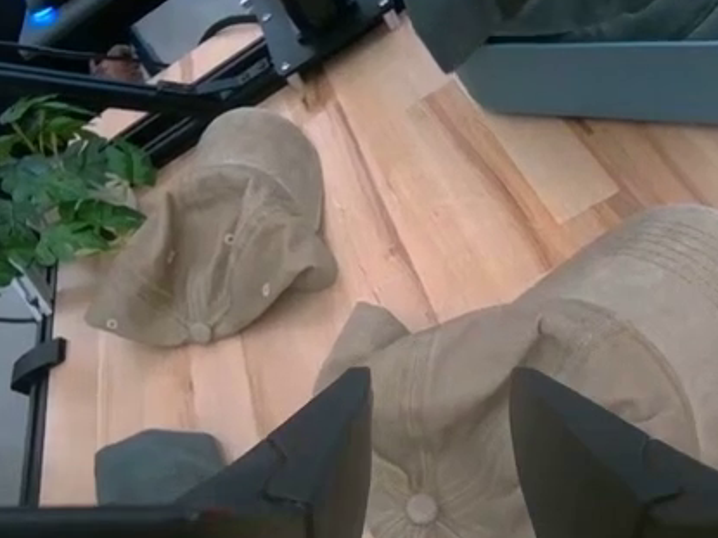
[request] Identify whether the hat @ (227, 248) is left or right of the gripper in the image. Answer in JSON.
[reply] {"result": "left"}
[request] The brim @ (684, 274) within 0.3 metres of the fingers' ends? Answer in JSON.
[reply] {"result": true}
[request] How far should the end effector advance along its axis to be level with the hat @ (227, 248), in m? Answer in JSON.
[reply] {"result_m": 0.295}
